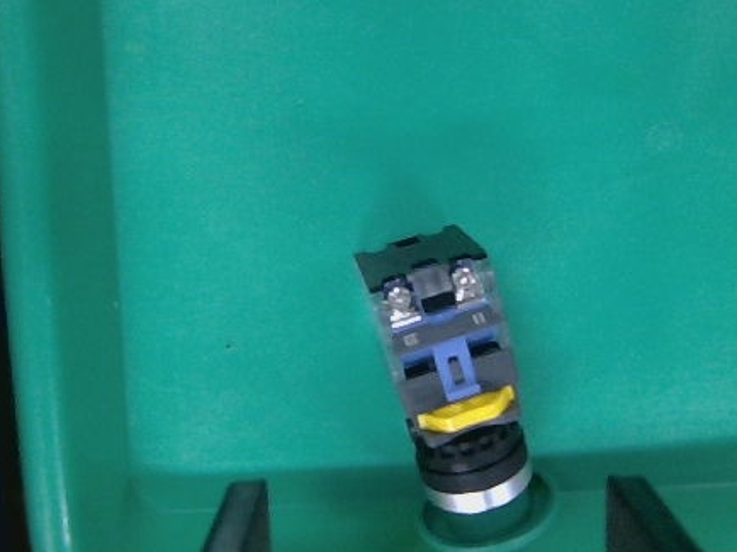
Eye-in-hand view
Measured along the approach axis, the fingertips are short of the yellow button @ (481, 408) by 34 mm.
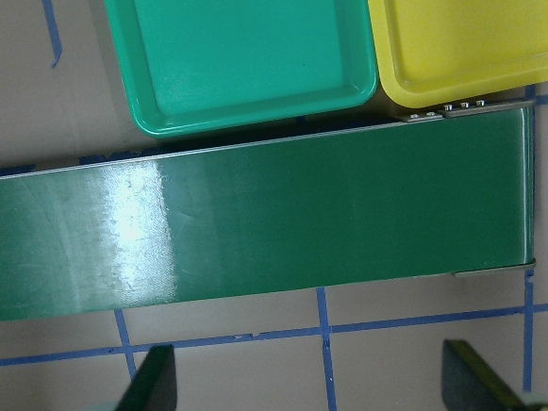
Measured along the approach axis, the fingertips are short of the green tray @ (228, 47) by 309 mm.
